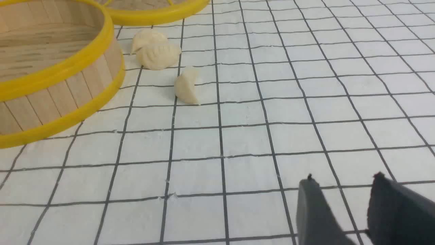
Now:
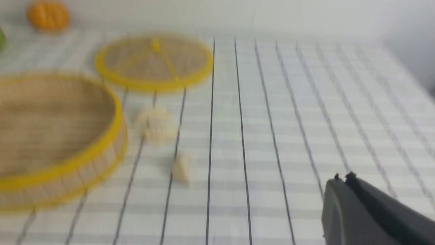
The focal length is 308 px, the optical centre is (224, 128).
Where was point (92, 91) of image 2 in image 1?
[81, 23]
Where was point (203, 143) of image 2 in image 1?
[206, 63]
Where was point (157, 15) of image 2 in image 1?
out of view
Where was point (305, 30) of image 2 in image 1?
out of view
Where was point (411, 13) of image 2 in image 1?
out of view
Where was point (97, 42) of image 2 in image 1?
out of view
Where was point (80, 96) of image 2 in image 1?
[69, 31]
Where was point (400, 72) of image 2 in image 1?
out of view
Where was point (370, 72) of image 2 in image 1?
out of view
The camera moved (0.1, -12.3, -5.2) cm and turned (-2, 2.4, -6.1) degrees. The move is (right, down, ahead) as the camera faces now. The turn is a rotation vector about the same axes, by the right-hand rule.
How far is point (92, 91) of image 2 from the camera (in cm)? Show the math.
Same point in image 1: (81, 23)
Lens distortion: small
With the camera's turn undone = (81, 23) rotated by (2, -2.4, 6.1) degrees = (76, -7)
Shift in y = -7 - 91 = -98 px
Pixels from centre = -7 - 128 = -135 px
Depth = (focal length * move down - pixels from centre * move ahead) / shift = (308 * (-12.3) - (-135) * (-5.2)) / (-98) = (-3788.4 - 702) / (-98) = -4490.4 / (-98) = 45.8 cm
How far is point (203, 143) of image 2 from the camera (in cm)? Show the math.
Same point in image 1: (206, 63)
Lens distortion: small
With the camera's turn undone = (206, 63) rotated by (2, -2.4, 6.1) degrees = (201, 49)
Shift in y = 49 - 143 = -94 px
Pixels from centre = 49 - 128 = -79 px
Depth = (focal length * move down - pixels from centre * move ahead) / shift = (308 * (-12.3) - (-79) * (-5.2)) / (-94) = (-3788.4 - 410.8) / (-94) = -4199.2 / (-94) = 44.7 cm
